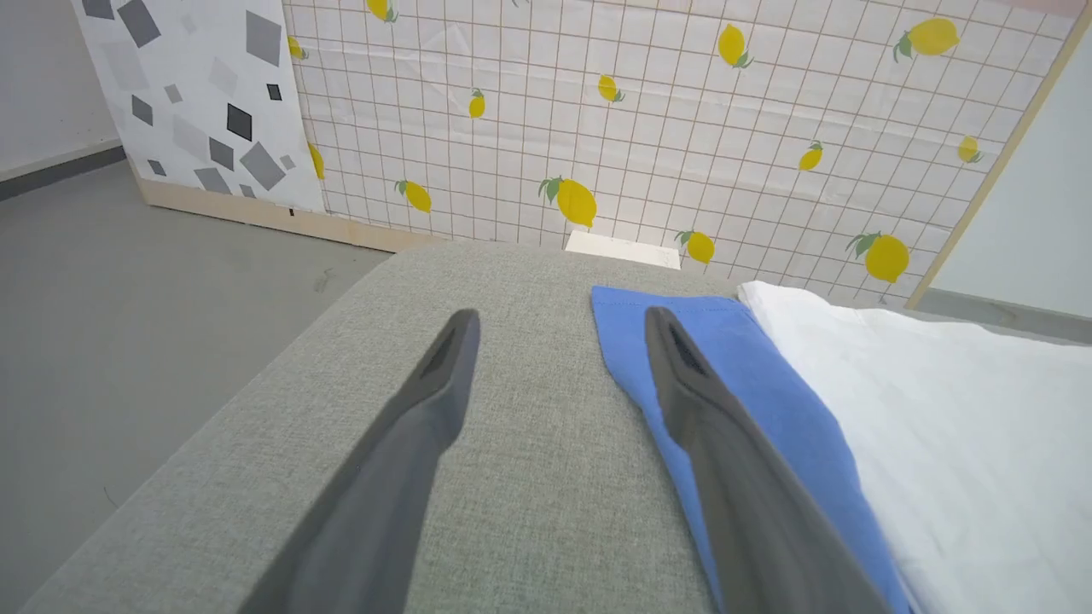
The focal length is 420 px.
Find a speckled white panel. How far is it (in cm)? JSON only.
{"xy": [197, 102], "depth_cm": 88.0}
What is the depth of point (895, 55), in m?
0.604
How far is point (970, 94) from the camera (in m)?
0.607
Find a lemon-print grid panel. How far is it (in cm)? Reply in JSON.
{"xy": [640, 128], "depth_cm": 73.9}
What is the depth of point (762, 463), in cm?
7.7
